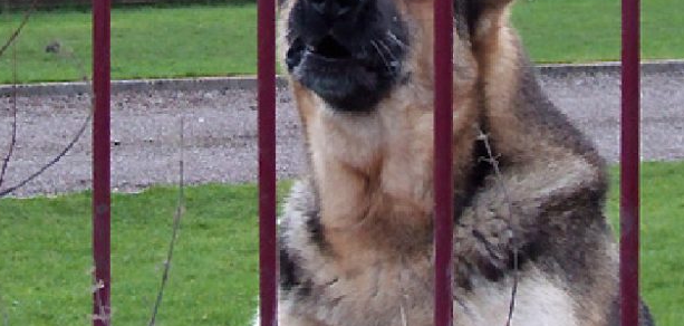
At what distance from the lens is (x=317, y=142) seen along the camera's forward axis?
15.6 feet

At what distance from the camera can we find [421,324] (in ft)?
13.4

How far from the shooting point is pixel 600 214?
4.35 m

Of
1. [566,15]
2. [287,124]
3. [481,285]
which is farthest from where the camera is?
[566,15]

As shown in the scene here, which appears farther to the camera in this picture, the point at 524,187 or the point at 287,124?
the point at 287,124

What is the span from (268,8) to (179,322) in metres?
3.97

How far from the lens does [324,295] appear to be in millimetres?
4260

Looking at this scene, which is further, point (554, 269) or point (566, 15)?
point (566, 15)

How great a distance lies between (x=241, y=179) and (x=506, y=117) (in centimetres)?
556

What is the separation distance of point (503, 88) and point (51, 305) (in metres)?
2.96

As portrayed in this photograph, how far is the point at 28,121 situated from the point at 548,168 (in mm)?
8177

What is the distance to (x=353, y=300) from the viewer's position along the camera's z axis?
4200 millimetres

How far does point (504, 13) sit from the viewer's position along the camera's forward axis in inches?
183

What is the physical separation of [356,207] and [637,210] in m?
1.76

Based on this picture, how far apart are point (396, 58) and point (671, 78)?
9.95 metres

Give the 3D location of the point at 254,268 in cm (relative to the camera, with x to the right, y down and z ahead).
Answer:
(-38, 46, 770)

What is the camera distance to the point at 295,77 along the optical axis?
465 cm

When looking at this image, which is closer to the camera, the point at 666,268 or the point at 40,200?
the point at 666,268

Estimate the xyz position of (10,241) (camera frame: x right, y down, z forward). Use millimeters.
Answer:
(-1538, 365, 8179)

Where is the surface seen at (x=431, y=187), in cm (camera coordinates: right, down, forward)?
(22, 6, 442)

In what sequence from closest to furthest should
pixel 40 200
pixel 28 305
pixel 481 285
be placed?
1. pixel 481 285
2. pixel 28 305
3. pixel 40 200

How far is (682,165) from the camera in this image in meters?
10.4

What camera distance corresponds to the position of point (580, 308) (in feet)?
13.4
